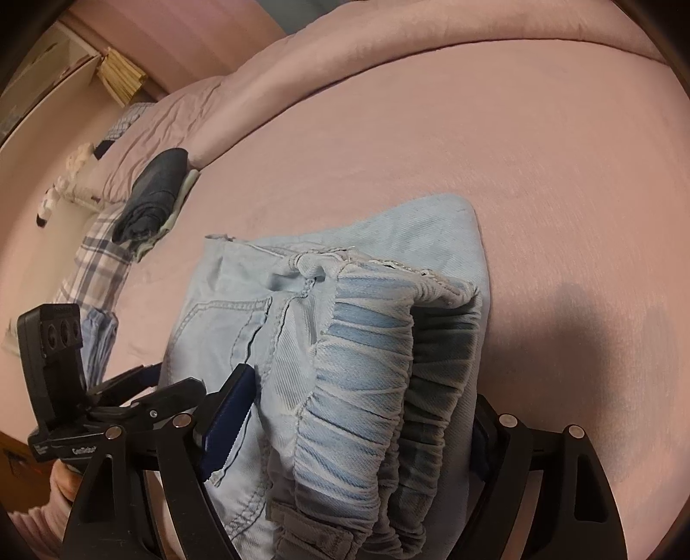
Question: Less than 7.4 inches from the camera: is that where point (512,133) is? (Y/N)
Answer: Y

Question: Which one's nearer, point (391,312) or point (447,86)? Reply in plain English.
Answer: point (391,312)

Question: Point (430,160) closer than 3 inches to the lens? (Y/N)
Answer: N

Question: How much extra depth does point (517,213) have over point (542,444)? (Unit: inches) Round it. Reply in plain English.
Answer: Something like 2 inches.

Question: distance from camera to point (464,392)? (Unit: inches) Round it. Reply in plain English.
Answer: It's roughly 3 inches from the lens.

Question: Between point (512,133) and point (464,392), how far is it? (Unit: inches) Round it. Reply in plain English.
Answer: ~6 inches

